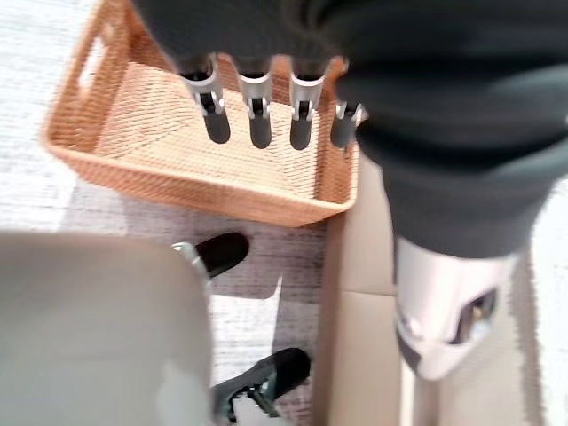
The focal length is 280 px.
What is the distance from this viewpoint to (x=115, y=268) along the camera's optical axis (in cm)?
15.4

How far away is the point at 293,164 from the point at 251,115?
41.4cm

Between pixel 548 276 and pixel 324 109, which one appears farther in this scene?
pixel 324 109

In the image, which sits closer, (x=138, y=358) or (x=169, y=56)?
(x=169, y=56)

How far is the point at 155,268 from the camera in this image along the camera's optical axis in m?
0.167

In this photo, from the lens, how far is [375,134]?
0.242 ft

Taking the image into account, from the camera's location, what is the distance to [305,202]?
415mm

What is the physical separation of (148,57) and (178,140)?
0.167 m

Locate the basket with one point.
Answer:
[178, 182]

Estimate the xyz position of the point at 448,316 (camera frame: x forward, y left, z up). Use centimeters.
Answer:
(13.3, -7.5, -4.2)

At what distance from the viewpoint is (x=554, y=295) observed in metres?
0.261

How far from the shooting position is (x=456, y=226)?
0.075m

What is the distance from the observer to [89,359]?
0.128 meters

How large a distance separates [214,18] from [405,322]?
0.148m

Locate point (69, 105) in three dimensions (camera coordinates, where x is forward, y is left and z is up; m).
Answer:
(0.383, 0.305, 0.172)

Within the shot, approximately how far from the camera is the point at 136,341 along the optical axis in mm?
140

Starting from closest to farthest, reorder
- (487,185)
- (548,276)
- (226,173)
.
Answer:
1. (487,185)
2. (548,276)
3. (226,173)

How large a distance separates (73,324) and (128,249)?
1.90 inches
